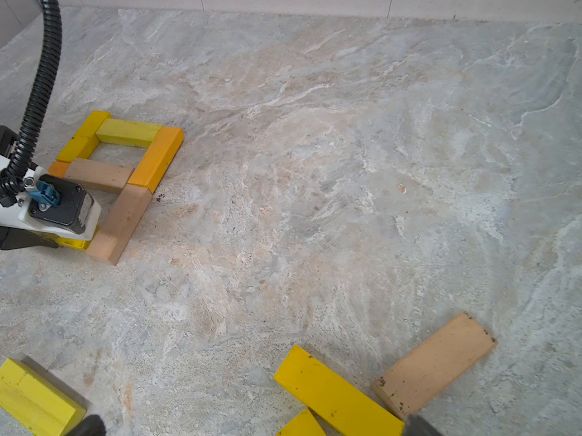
Relative to the camera, the yellow bar @ (47,412) sits at a depth of 24.1 centimeters.
The axial distance from the jaws to the yellow block @ (320,388) is 9.6 centimeters.
To reach the yellow bar @ (47,412), the hand has to go left.
Taken left-right from the claw, the yellow block @ (320,388) is located 5.1 centimeters right.
